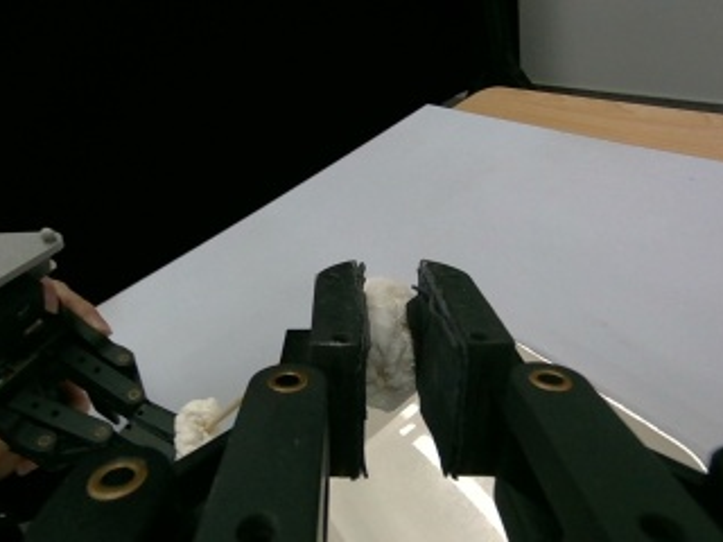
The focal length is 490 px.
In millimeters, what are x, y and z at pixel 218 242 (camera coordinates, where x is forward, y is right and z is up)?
(530, -157, 31)

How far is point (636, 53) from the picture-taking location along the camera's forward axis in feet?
3.782

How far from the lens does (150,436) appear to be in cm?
25.2

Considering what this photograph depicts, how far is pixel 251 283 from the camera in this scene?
0.445 m

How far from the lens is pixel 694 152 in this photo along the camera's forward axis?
40.0cm

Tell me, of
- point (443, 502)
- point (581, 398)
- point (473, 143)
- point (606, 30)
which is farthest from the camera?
point (606, 30)

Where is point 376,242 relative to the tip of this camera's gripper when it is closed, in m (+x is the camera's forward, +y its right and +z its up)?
(0.317, 0.007, 0.031)

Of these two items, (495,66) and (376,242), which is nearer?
(376,242)

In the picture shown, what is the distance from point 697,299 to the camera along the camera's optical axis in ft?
0.914

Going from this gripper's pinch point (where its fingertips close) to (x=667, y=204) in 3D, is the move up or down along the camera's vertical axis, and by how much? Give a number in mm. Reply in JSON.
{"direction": "up", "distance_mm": 52}

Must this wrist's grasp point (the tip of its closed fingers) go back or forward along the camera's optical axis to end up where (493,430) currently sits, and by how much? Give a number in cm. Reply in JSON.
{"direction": "back", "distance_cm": 3.5}

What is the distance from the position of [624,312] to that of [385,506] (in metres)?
0.174

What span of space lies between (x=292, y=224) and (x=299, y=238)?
32 millimetres

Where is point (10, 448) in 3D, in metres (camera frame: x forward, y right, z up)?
(0.222, -0.164, -0.083)

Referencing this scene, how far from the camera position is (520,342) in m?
0.296

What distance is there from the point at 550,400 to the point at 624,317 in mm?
253

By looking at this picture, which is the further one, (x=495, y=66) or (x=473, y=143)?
(x=495, y=66)

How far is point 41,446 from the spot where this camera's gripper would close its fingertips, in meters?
0.185

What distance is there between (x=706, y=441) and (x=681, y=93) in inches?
47.23

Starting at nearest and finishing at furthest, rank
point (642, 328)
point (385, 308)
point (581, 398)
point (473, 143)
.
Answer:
1. point (581, 398)
2. point (385, 308)
3. point (642, 328)
4. point (473, 143)

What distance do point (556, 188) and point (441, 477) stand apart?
0.846 ft

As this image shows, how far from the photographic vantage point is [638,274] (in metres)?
0.306

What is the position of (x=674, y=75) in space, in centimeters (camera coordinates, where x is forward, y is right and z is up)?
(113.5, 71.2, 44.6)

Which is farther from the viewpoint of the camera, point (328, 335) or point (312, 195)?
point (312, 195)

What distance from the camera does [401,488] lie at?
248 millimetres

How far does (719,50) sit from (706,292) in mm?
1082

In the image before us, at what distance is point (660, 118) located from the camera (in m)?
0.454
